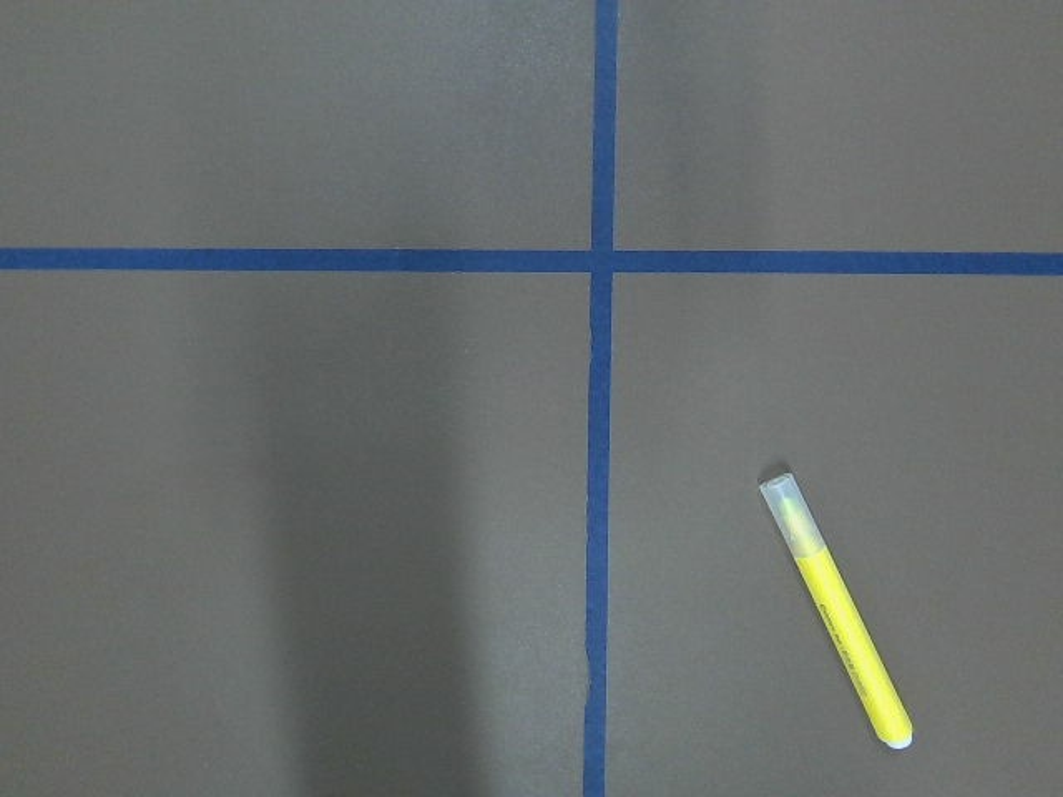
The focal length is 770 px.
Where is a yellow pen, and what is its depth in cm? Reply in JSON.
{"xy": [869, 676], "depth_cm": 34.9}
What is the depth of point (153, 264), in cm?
35.5
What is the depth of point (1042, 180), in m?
0.34
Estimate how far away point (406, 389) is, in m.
0.36
